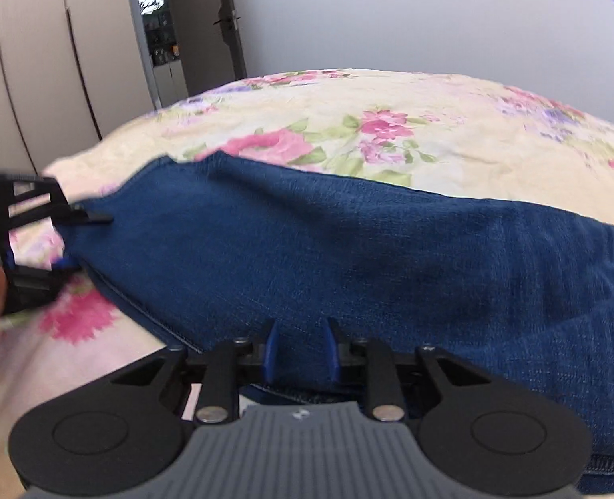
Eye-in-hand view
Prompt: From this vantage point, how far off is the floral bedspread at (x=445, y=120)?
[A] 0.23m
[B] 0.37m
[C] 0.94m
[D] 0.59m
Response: [B] 0.37m

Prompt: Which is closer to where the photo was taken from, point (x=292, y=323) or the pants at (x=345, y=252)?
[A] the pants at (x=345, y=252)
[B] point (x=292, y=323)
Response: [B] point (x=292, y=323)

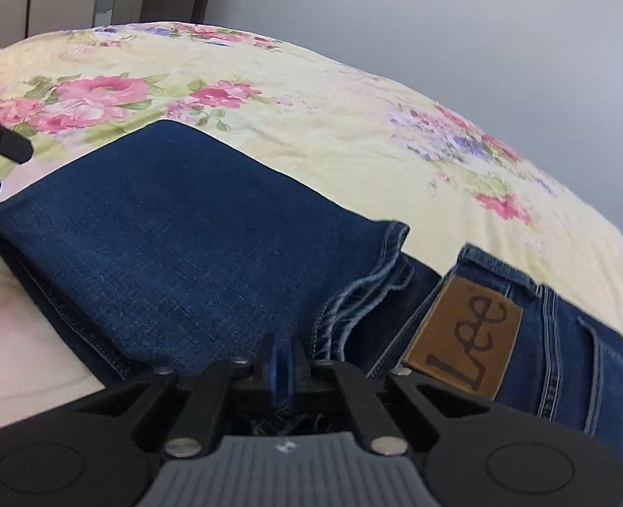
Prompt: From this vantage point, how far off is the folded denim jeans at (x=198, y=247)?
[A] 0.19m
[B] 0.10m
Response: [A] 0.19m

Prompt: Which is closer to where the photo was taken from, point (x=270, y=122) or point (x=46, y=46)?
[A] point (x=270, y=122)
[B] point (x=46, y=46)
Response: [A] point (x=270, y=122)

